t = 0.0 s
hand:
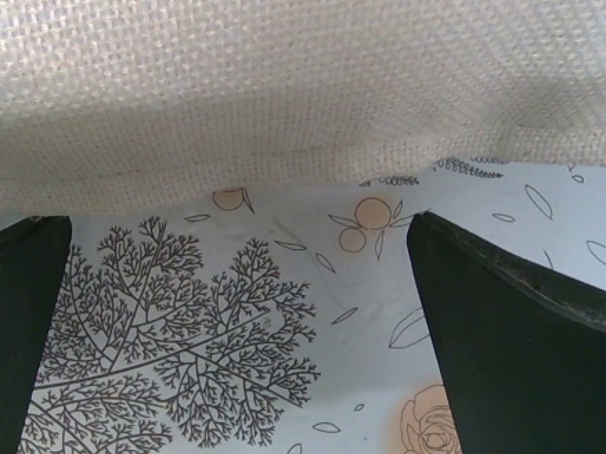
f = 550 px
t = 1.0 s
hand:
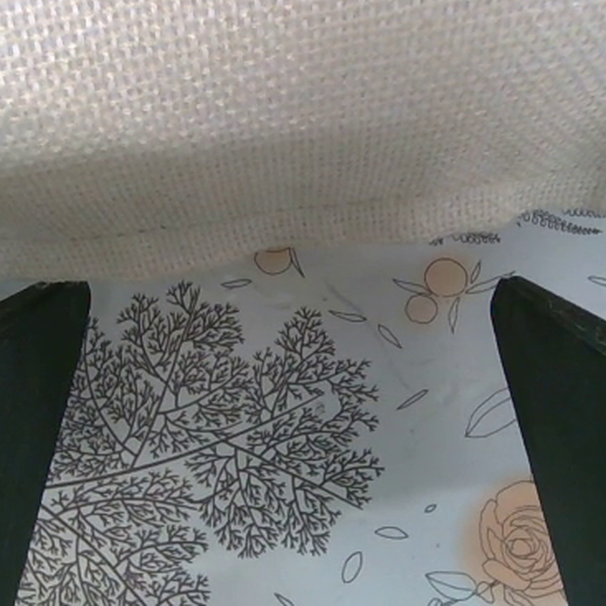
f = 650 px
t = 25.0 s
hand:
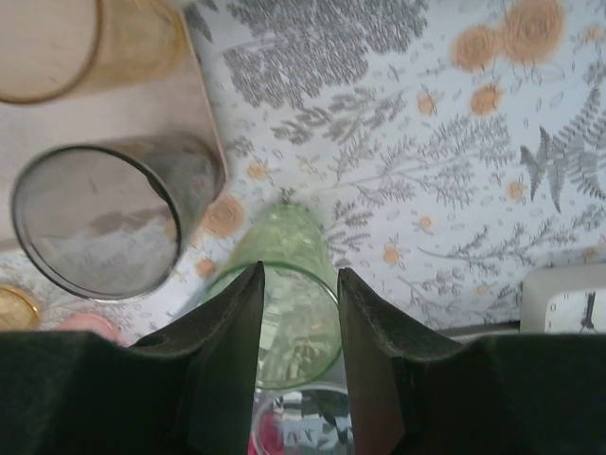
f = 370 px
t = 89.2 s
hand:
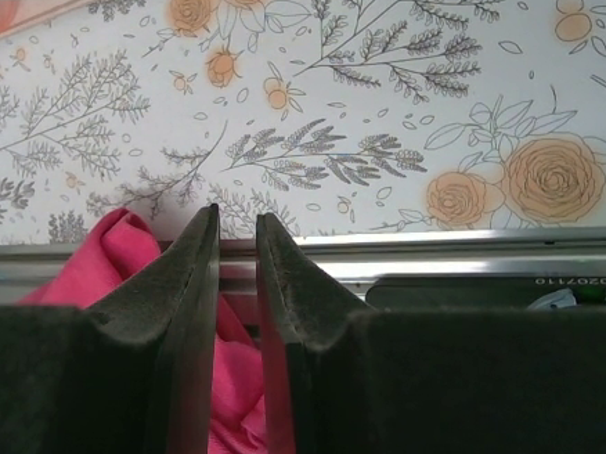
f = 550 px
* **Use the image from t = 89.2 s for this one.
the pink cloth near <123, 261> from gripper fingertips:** 7 in
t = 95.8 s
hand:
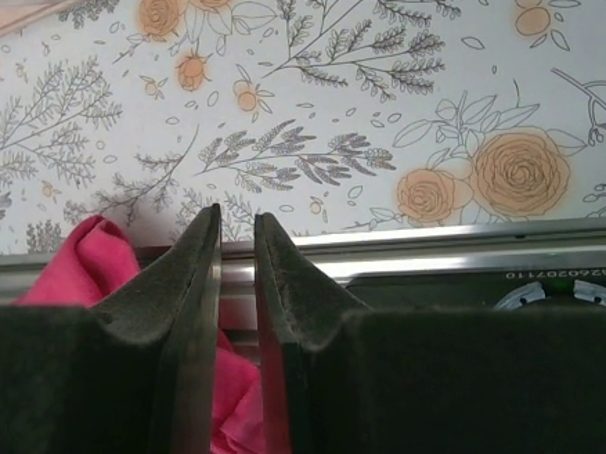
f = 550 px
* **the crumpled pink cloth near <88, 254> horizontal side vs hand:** left
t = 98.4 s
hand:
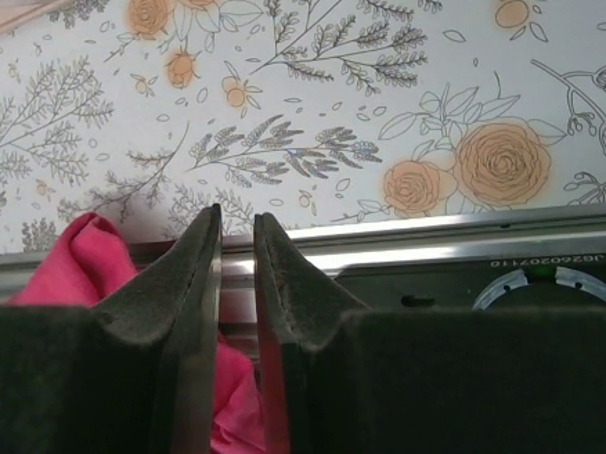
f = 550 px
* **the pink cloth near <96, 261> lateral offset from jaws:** left by 3 in
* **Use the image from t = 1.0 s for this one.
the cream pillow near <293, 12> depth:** 3 in
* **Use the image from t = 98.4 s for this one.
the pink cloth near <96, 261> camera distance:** 12 in
